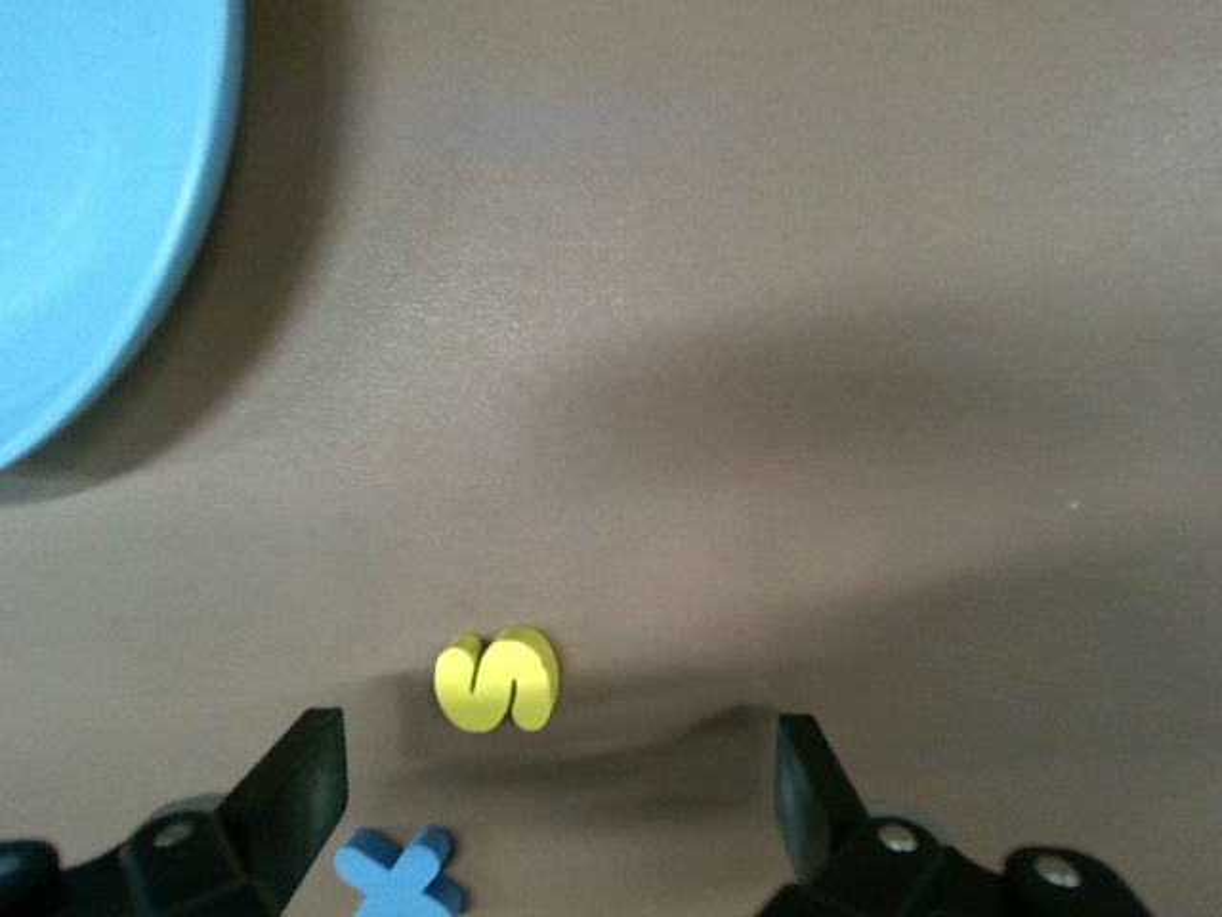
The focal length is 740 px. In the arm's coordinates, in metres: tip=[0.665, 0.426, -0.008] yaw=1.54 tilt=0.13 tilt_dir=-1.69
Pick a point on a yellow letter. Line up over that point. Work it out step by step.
Yellow letter: at (516, 677)
Going straight down, the gripper lands at: (567, 730)
Error right in the image ~ -0.007 m
Error up in the image ~ 0.018 m
Image right, in the arm's axes = (cos(yaw), sin(yaw)) = (cos(1.54), sin(1.54)) = (0.031, 1.000)
Image up, in the arm's axes = (-sin(yaw), cos(yaw)) = (-1.000, 0.031)
Move = error right * image right + error up * image up = -0.007 * (0.031, 1.000) + 0.018 * (-1.000, 0.031) = (-0.018, -0.006) m
Target = tip + move = (0.665, 0.426) + (-0.018, -0.006) = (0.647, 0.420) m
Length of the move = sqrt((-0.018)**2 + (-0.006)**2) = 0.019 m
Lined up before moving (within 0.02 m)? 0.019 < 0.02, so yes
